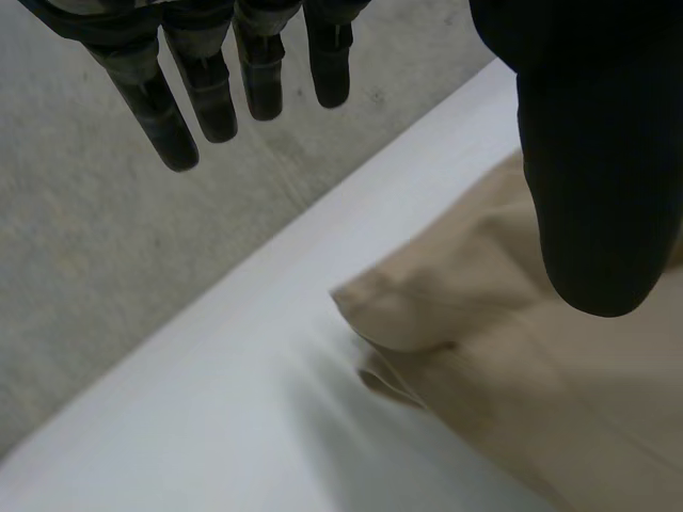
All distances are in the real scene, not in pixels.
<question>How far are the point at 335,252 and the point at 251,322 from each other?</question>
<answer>122 millimeters</answer>
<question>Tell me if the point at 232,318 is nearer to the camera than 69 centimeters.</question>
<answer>yes</answer>
